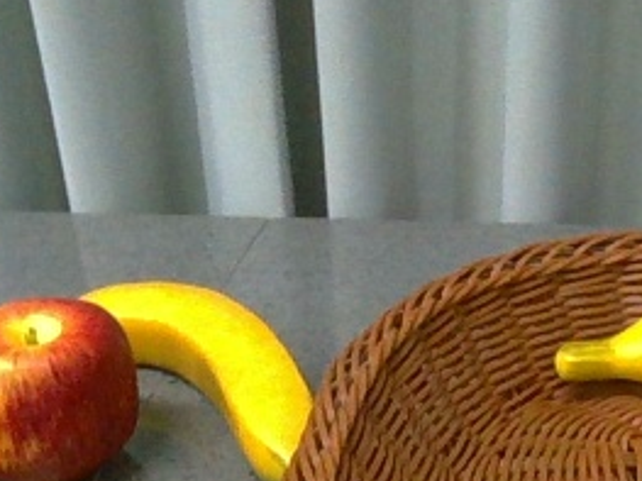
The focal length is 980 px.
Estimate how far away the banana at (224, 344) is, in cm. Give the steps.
Real size ~ 4.0 cm
Edges: (190, 381), (253, 314)
Size in the image = sqrt((253 - 190)**2 + (381 - 314)**2) = 92 px
Depth = focal length * real size / size in the image = 980 * 4.0 / 92 = 42.6 cm
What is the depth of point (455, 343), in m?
0.39
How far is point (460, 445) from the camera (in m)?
0.38
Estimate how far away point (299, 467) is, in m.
0.29
